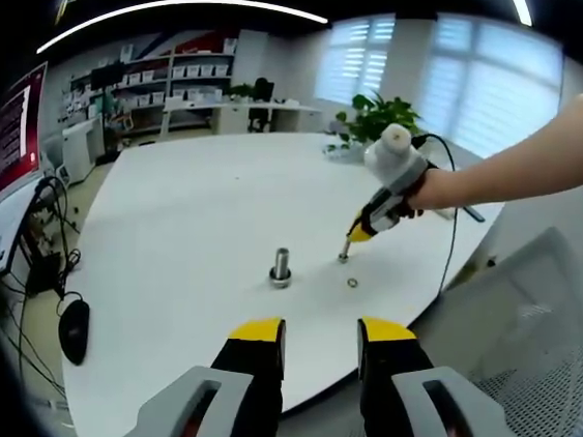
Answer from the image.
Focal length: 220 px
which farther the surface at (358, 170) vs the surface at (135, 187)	surface at (358, 170)
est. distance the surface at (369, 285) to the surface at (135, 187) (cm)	69.8
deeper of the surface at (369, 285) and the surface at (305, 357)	surface at (369, 285)
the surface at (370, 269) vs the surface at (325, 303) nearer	surface at (325, 303)
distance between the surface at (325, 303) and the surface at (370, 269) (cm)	12.7
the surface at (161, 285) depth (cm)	31.1
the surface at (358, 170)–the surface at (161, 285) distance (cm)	83.5
